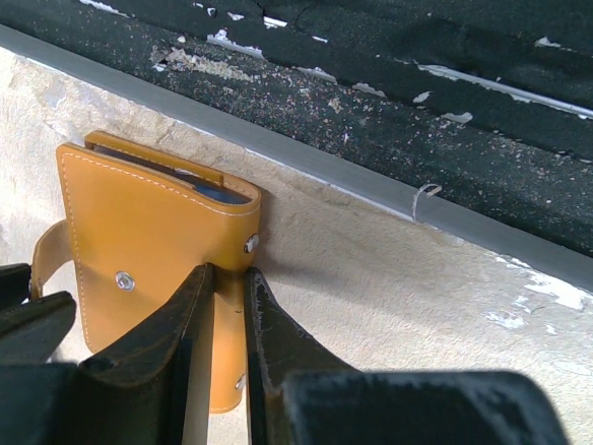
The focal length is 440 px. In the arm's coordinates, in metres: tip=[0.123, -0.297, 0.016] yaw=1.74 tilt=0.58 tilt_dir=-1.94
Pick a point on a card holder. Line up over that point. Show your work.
Card holder: pixel (161, 213)
Going straight down, the gripper lands at: (244, 260)
Offset right in the picture ≈ -0.023 m
Offset up in the picture ≈ 0.021 m
Picture right, in the arm's axes = (cos(yaw), sin(yaw)) = (cos(1.74), sin(1.74)) = (-0.168, 0.986)
Picture up, in the arm's axes = (-sin(yaw), cos(yaw)) = (-0.986, -0.168)
Move = offset right × picture right + offset up × picture up = -0.023 × (-0.168, 0.986) + 0.021 × (-0.986, -0.168) = (-0.017, -0.026) m
New position = tip + move = (0.123, -0.297) + (-0.017, -0.026) = (0.106, -0.323) m
Length of the move = √((-0.017)² + (-0.026)²) = 0.031 m
Lined up before moving (within 0.02 m)? 0.031 ≥ 0.02, so no
